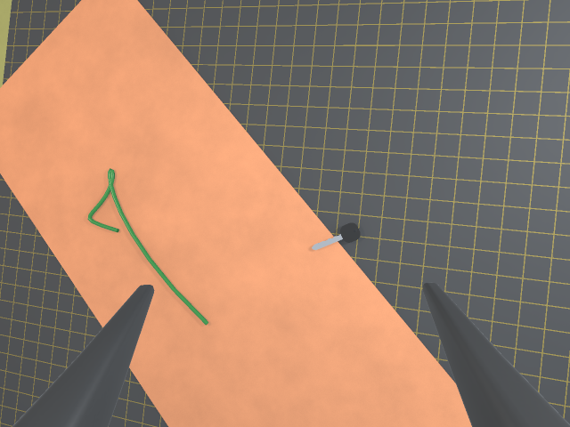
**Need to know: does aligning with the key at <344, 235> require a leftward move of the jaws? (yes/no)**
No.

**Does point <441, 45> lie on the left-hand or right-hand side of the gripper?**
Right.

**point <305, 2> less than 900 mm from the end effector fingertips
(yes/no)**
Yes.

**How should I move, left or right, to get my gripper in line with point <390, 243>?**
Right.

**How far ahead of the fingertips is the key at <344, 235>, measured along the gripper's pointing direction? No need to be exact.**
About 19 cm.

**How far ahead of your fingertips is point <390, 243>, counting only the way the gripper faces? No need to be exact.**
About 19 cm.

